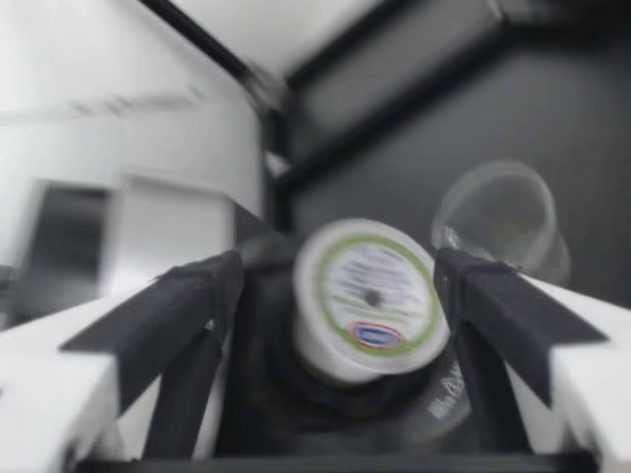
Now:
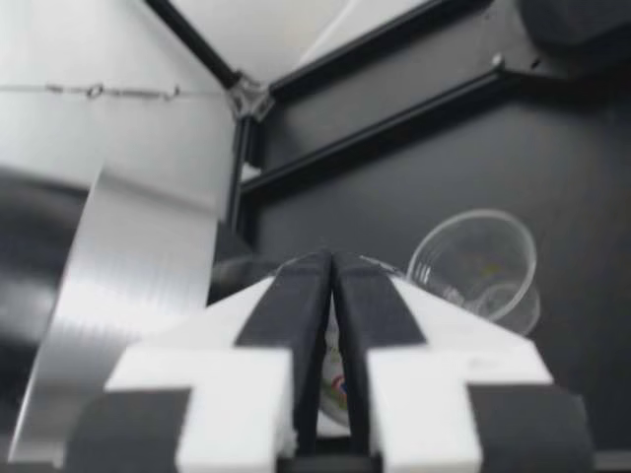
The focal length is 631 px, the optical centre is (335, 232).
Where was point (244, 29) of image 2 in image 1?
[250, 22]
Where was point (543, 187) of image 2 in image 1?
[558, 135]
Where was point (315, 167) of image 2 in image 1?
[337, 146]
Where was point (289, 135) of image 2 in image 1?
[308, 119]
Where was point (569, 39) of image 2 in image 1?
out of view
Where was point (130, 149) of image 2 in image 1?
[158, 156]
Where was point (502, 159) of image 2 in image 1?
[515, 113]
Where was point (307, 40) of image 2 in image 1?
[313, 23]
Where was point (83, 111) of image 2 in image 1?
[109, 128]
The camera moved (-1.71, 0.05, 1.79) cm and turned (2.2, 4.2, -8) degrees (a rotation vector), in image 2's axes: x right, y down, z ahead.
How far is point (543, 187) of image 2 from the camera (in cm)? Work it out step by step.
Match in image 1: (558, 135)
Lens distortion: small
With the camera's turn undone = (558, 135) rotated by (-2.2, -4.2, 8) degrees = (516, 189)
Disparity in x = 516 − 543 = -27 px
Pixels from centre = 516 − 335 = 181 px
Depth = (focal length × move right − pixels from centre × move ahead) ÷ disparity = (631 × (-1.71) − 181 × 1.79) ÷ (-27) = (-1079.01 − 323.99) ÷ (-27) = -1403 ÷ (-27) = 52.0 cm
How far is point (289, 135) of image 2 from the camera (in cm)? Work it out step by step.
Match in image 1: (308, 119)
Lens distortion: small
With the camera's turn undone = (308, 119) rotated by (-2.2, -4.2, 8) degrees = (276, 137)
Disparity in x = 276 − 289 = -13 px
Pixels from centre = 276 − 335 = -59 px
Depth = (focal length × move right − pixels from centre × move ahead) ÷ disparity = (631 × (-1.71) − (-59) × 1.79) ÷ (-13) = (-1079.01 − (-105.61)) ÷ (-13) = -973.4 ÷ (-13) = 74.9 cm
